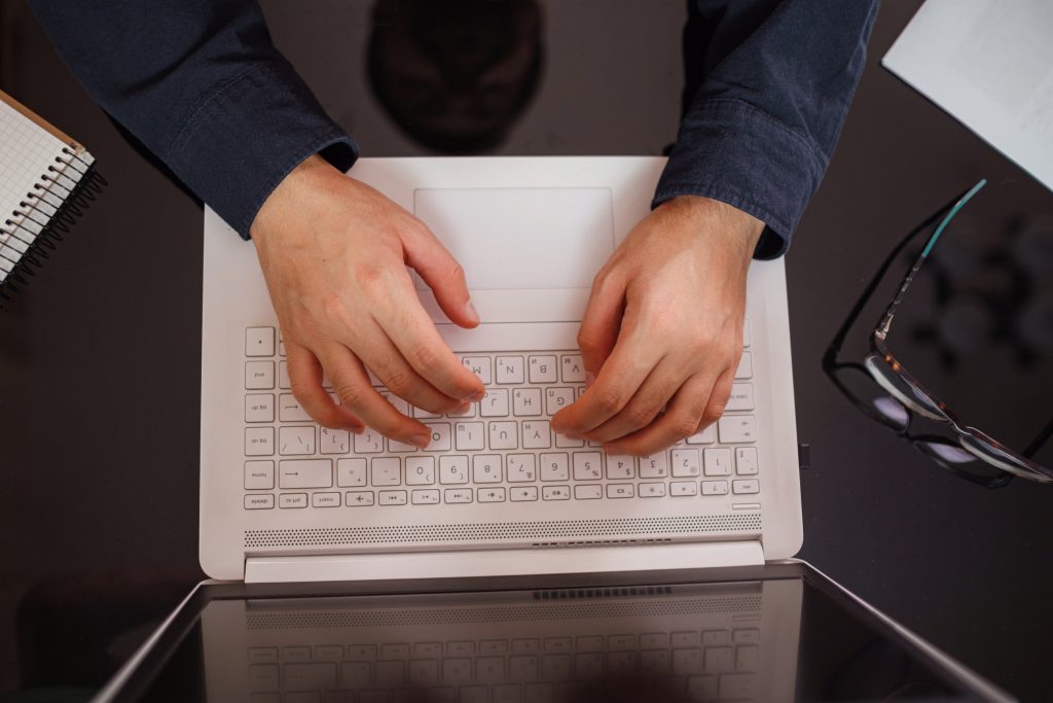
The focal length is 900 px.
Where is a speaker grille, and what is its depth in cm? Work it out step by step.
Pixel: (502, 533)
Edges: (246, 541), (759, 525)
Apparent span = √((759 - 246)² + (541 - 525)²) = 513 px
True span ≈ 28.7 cm
Distance from the camera = focal length · true span / apparent span = 900 · 28.7 / 513 = 50.4 cm
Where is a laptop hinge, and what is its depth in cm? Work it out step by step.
Pixel: (502, 562)
Edges: (246, 570), (759, 554)
Apparent span = √((759 - 246)² + (570 - 554)²) = 513 px
True span ≈ 28.8 cm
Distance from the camera = focal length · true span / apparent span = 900 · 28.8 / 513 = 50.5 cm
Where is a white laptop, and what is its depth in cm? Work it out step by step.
Pixel: (503, 435)
Edges: (205, 423), (790, 397)
Apparent span = √((790 - 205)² + (423 - 397)²) = 586 px
True span ≈ 33.3 cm
Distance from the camera = focal length · true span / apparent span = 900 · 33.3 / 586 = 51.1 cm
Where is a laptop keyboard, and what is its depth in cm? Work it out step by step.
Pixel: (476, 443)
Edges: (245, 438), (754, 451)
Apparent span = √((754 - 245)² + (451 - 438)²) = 509 px
True span ≈ 28.8 cm
Distance from the camera = focal length · true span / apparent span = 900 · 28.8 / 509 = 50.9 cm
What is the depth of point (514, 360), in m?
0.514
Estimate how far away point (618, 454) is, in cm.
50.5
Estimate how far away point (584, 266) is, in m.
0.530
